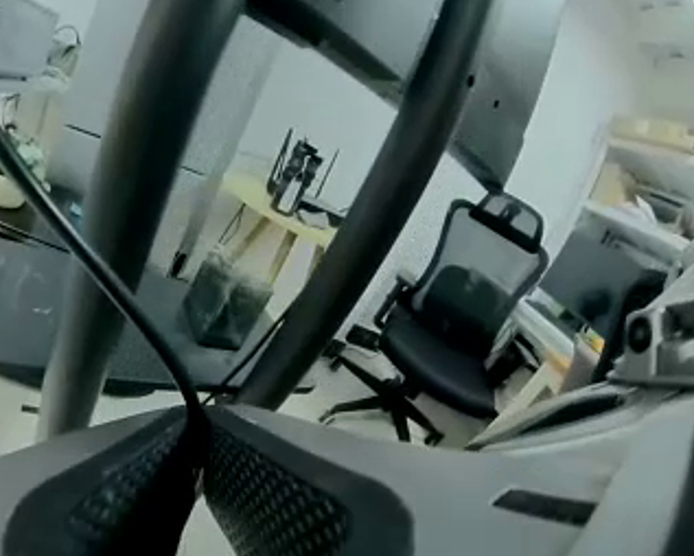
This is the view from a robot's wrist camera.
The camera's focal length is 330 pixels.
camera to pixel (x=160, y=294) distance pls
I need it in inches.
17.1 in
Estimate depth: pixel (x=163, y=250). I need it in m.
1.051 m
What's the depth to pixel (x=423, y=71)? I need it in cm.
25.5 cm
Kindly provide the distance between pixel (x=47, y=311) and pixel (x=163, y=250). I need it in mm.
871 mm
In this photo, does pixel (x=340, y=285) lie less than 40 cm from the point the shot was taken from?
yes
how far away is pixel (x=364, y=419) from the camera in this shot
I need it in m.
1.615 m
